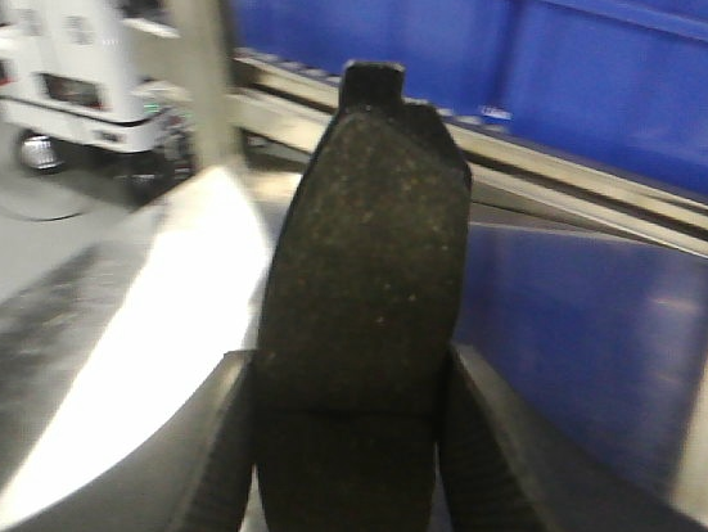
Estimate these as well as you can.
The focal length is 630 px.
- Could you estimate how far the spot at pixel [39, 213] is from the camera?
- 218.2 cm
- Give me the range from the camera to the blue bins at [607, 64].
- 64.0 cm
